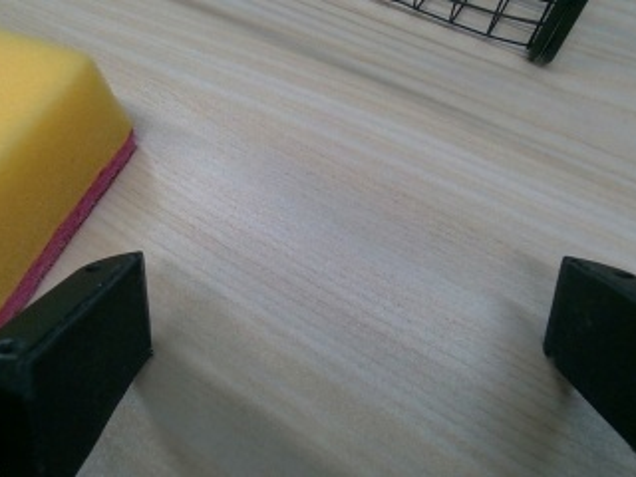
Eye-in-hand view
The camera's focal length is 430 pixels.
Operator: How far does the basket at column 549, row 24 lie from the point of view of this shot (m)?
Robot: ~0.131 m
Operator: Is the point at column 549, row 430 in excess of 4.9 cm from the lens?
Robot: yes
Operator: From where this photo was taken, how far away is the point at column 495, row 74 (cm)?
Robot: ~13.9 cm
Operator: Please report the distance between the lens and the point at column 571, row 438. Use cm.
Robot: ~9.1 cm
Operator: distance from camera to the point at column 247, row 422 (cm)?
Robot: ~9.0 cm
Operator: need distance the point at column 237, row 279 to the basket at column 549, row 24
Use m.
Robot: ~0.119 m
